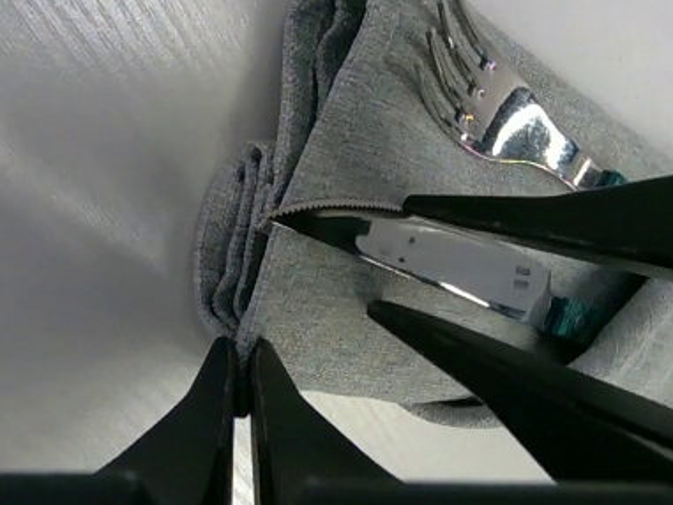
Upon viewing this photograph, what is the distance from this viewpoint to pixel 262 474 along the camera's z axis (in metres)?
0.079

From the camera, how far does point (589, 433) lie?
104mm

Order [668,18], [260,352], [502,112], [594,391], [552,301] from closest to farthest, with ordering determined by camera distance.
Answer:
1. [594,391]
2. [260,352]
3. [502,112]
4. [552,301]
5. [668,18]

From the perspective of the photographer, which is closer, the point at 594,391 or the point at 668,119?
the point at 594,391

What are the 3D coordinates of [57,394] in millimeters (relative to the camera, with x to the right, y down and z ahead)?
(-55, 28, 131)

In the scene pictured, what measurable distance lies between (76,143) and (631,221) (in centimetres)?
9.3

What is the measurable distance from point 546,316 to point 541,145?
0.160ft

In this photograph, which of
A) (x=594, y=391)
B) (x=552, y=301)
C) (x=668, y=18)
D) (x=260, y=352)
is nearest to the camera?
(x=594, y=391)

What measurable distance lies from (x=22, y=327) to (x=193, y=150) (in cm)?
4.8

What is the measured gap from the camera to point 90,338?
133 mm

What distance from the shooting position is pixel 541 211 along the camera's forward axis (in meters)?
0.124

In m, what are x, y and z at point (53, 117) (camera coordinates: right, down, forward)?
(-0.049, -0.024, 0.117)

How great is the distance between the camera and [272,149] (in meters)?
0.144

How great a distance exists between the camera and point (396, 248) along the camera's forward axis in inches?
6.30

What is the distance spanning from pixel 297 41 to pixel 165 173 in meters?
0.038

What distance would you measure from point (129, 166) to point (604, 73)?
0.553 ft

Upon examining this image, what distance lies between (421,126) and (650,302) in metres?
0.109

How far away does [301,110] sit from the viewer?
0.144 meters

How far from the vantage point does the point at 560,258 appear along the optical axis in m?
0.210

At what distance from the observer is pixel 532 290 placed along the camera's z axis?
7.62 inches

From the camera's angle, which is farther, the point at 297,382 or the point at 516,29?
the point at 516,29

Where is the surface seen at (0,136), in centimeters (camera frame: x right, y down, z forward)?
(-5.6, -2.0, 11.1)

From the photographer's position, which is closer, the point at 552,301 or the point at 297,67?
the point at 297,67
